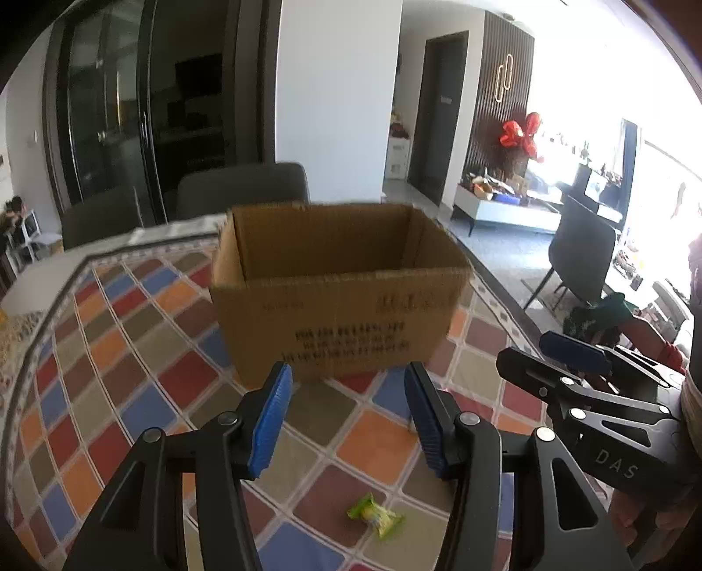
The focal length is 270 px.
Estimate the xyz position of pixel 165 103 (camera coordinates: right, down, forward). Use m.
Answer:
(-2.256, -2.420, 2.101)

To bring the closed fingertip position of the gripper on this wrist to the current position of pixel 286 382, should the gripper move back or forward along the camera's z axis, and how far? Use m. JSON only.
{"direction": "back", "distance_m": 0.025}

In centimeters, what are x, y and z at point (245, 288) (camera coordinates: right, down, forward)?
(-7.5, -0.8, 18.9)

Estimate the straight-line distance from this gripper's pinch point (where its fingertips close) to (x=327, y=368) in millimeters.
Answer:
158

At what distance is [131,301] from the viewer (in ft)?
1.204

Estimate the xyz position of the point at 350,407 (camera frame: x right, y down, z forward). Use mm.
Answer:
(4, 118, 277)

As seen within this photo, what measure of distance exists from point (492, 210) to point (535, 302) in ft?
3.116

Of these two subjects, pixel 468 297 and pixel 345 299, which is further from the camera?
pixel 468 297

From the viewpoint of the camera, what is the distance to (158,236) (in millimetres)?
540

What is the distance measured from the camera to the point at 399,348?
28.2 cm

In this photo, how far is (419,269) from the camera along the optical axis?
337 millimetres

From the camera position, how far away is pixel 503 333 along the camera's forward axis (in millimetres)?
373

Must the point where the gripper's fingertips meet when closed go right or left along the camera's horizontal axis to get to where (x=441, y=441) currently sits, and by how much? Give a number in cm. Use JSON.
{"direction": "right", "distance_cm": 2.8}

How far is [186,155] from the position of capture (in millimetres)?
2447

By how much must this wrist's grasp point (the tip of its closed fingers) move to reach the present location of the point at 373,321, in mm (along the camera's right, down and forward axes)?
(23, -14, 111)

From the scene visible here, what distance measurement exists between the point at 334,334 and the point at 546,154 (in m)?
3.342

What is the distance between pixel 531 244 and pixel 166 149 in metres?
4.278

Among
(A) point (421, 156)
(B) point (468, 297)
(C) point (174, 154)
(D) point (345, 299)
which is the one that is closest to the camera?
(D) point (345, 299)

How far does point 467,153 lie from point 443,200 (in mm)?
634

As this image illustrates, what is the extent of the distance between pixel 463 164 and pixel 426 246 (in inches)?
96.37

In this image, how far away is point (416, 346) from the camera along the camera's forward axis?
287 mm

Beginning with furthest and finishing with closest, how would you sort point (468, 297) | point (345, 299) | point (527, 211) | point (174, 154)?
point (174, 154)
point (527, 211)
point (468, 297)
point (345, 299)

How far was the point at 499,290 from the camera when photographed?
0.456 meters

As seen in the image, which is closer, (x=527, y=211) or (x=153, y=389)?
(x=153, y=389)

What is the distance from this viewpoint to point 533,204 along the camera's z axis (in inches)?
88.81

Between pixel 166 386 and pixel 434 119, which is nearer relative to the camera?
pixel 166 386

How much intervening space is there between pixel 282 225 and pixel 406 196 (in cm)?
292.3
